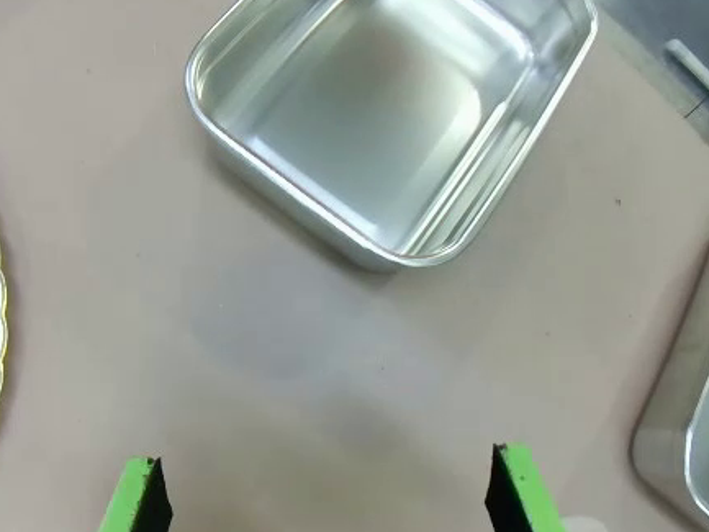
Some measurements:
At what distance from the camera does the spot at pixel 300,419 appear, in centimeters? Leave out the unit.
24.8
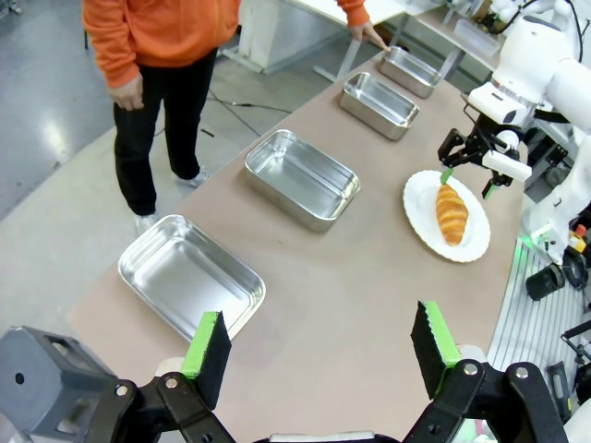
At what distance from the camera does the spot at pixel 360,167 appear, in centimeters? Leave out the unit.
67.4
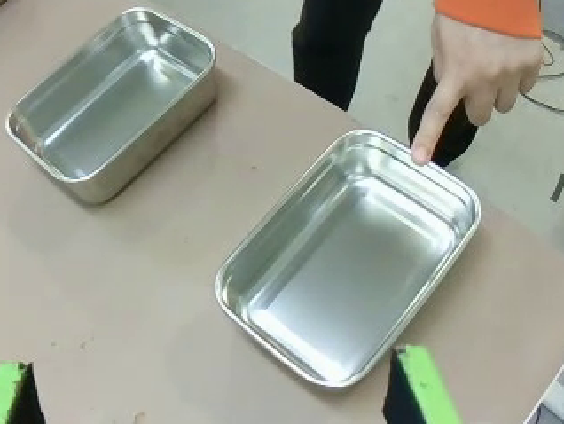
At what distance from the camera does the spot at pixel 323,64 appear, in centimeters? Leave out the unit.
120.6
